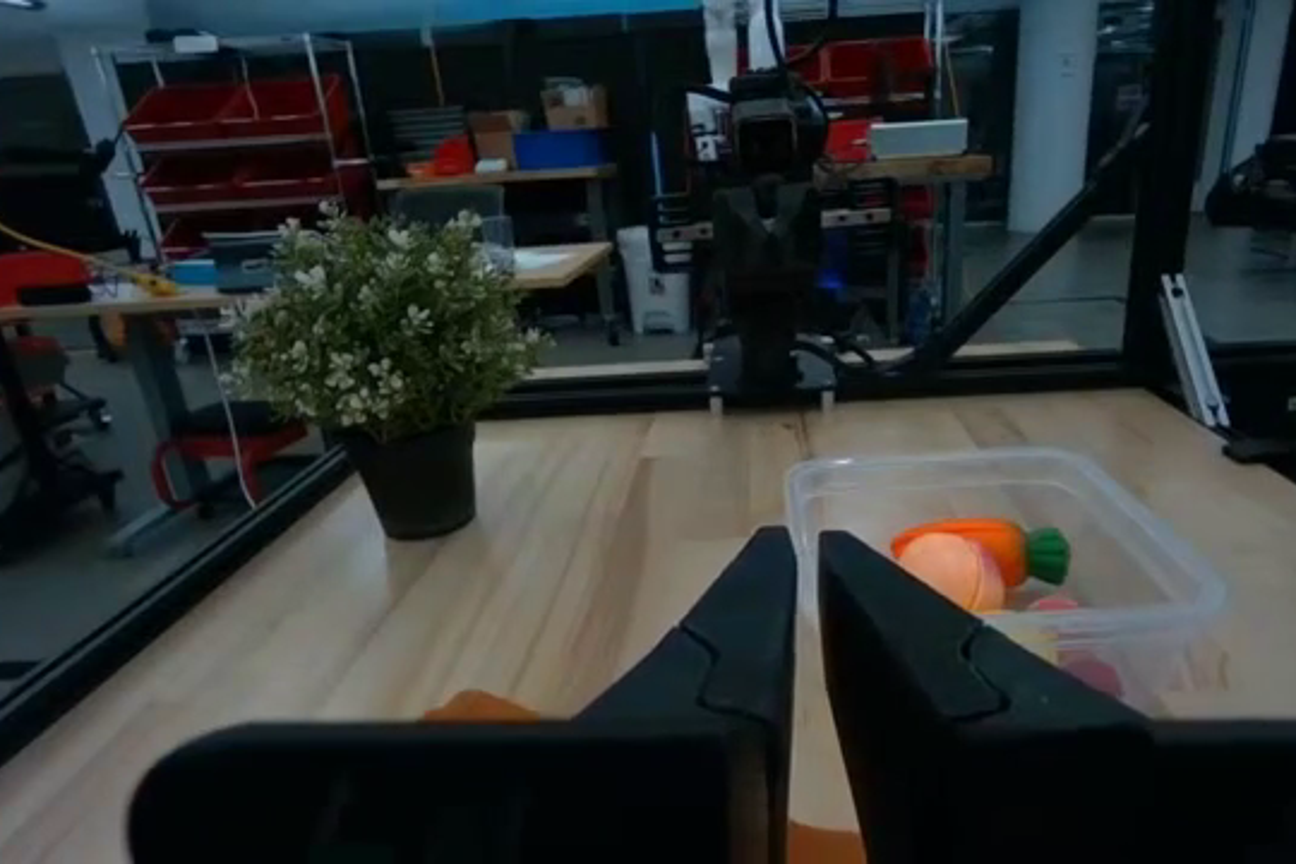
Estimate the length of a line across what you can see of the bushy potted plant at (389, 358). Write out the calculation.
Physical size ≈ 15.8 cm
Endpoints: (251, 304), (494, 400)
Size in pixels = √((494 - 251)² + (400 - 304)²) = 261 px
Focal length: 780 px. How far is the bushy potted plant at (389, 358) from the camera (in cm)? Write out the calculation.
Distance from the camera = focal length × physical size / size in pixels = 780 × 15.8 / 261 = 47.2 cm
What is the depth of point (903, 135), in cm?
259.3
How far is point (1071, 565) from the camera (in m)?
0.423
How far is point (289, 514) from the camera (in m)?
0.585
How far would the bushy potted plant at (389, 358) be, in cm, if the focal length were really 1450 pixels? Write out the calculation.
Distance from the camera = focal length × physical size / size in pixels = 1450 × 15.8 / 261 = 87.8 cm
